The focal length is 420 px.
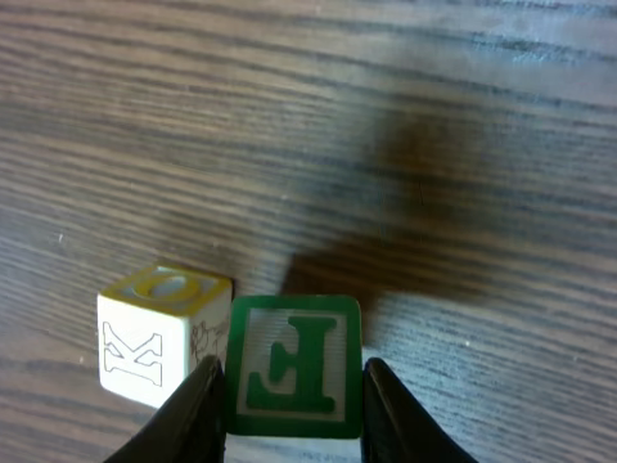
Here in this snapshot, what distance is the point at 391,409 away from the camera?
0.232ft

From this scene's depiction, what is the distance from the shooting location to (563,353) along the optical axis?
0.111 m

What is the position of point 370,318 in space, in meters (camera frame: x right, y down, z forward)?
(0.018, 0.026, 0.124)

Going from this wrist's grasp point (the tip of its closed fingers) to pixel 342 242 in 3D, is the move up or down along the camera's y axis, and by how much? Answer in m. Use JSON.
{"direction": "up", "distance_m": 0.031}

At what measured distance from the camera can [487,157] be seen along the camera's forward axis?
0.345ft

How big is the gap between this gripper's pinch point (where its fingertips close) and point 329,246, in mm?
42

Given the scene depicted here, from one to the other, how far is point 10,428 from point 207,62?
190 mm

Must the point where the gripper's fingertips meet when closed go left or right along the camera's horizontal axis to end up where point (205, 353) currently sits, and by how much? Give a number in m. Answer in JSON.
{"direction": "left", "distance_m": 0.026}

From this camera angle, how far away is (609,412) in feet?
0.365

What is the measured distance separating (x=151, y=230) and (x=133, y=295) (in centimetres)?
2.9

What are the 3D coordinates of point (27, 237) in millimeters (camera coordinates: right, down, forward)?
(-108, 2, 155)

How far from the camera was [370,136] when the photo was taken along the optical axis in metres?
0.112

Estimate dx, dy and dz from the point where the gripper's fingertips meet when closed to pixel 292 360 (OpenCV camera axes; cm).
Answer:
(0.1, -0.7, -0.5)

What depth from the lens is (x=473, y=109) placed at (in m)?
0.104

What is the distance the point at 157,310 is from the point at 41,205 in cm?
7.8

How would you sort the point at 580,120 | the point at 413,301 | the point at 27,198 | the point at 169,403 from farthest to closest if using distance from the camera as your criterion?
the point at 27,198, the point at 413,301, the point at 580,120, the point at 169,403

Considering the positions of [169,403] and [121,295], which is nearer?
[169,403]

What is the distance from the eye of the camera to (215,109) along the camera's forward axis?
0.122m

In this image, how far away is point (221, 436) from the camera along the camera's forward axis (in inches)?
3.39

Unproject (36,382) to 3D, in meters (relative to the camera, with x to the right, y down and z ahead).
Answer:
(-0.117, 0.065, 0.174)

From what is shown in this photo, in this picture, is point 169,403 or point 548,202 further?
point 548,202

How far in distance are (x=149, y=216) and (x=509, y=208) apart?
0.108 m

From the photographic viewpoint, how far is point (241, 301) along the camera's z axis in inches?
3.78

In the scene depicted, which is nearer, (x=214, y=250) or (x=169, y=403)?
(x=169, y=403)

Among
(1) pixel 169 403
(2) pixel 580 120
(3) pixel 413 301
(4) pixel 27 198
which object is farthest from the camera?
(4) pixel 27 198

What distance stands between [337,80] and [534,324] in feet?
0.271
